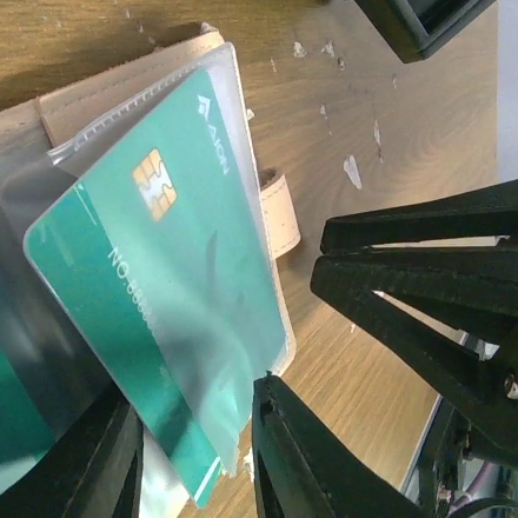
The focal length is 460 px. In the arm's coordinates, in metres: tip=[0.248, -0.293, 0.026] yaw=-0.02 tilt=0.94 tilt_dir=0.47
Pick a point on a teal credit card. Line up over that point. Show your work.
Teal credit card: at (150, 252)
Where the gripper would land: (184, 401)
Offset right in the picture ≈ -0.015 m
Offset up in the picture ≈ 0.033 m
Picture right, in the arm's axes = (cos(yaw), sin(yaw)) = (cos(-0.02), sin(-0.02)) = (1.000, -0.020)
Picture up, in the arm's axes = (-sin(yaw), cos(yaw)) = (0.020, 1.000)
Move = offset right × picture right + offset up × picture up = -0.015 × (1.000, -0.020) + 0.033 × (0.020, 1.000) = (-0.014, 0.033) m
New position = tip + move = (0.248, -0.293) + (-0.014, 0.033) = (0.234, -0.260) m
Length of the move = √((-0.014)² + 0.033²) = 0.036 m
Lined up before moving (within 0.02 m)? 0.036 ≥ 0.02, so no
